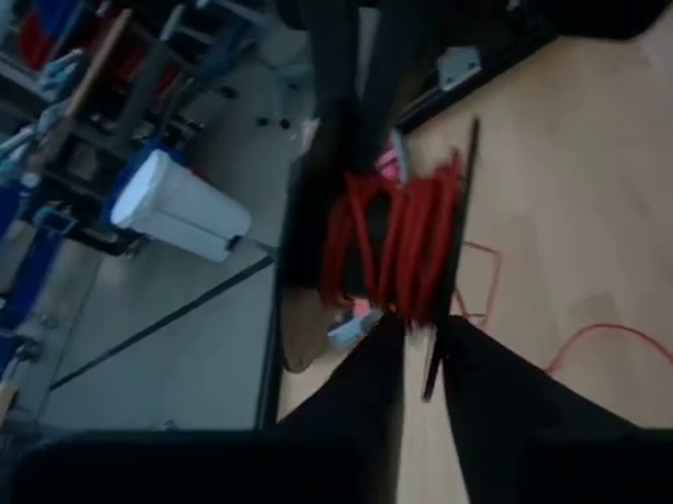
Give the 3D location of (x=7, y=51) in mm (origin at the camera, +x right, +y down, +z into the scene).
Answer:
(-2697, -1661, 4021)

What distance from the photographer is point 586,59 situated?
1.379ft

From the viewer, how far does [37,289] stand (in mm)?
5296

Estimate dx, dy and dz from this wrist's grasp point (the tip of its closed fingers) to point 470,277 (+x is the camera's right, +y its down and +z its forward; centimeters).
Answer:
(10.5, 0.4, 30.9)

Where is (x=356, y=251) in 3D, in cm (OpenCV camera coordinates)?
(0.5, 0.0, 10.8)

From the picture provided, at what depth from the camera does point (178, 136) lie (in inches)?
176.73

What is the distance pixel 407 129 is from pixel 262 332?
1771mm

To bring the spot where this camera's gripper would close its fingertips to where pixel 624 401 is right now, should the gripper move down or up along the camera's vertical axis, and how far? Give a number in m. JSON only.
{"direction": "down", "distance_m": 0.078}

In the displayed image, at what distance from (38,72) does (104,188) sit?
4.312 ft

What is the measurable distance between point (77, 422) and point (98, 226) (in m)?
1.526

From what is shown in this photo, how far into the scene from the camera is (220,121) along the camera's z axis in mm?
4296

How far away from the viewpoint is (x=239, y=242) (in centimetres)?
287.5

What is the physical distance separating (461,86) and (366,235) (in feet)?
1.582

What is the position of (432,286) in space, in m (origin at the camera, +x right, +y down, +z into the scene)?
(0.021, 0.007, 0.095)

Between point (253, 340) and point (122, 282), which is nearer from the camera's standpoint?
point (253, 340)

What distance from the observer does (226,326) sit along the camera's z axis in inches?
99.13

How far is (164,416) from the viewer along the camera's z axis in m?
2.574

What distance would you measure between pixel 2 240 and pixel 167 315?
122.40 inches

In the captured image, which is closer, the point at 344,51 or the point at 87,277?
the point at 344,51

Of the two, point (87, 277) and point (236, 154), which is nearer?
point (236, 154)

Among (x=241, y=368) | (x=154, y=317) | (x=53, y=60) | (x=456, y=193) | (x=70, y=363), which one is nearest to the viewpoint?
(x=456, y=193)

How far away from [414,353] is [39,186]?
397.9 centimetres

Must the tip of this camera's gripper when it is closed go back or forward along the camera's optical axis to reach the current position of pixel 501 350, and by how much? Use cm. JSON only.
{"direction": "back", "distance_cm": 2.7}

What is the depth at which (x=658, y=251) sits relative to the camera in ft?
0.982

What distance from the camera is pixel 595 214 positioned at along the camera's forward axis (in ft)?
1.141

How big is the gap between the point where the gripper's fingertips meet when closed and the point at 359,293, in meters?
0.018

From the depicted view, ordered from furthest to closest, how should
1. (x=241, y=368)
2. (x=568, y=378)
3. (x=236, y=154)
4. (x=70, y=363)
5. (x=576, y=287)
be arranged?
(x=70, y=363)
(x=236, y=154)
(x=241, y=368)
(x=576, y=287)
(x=568, y=378)
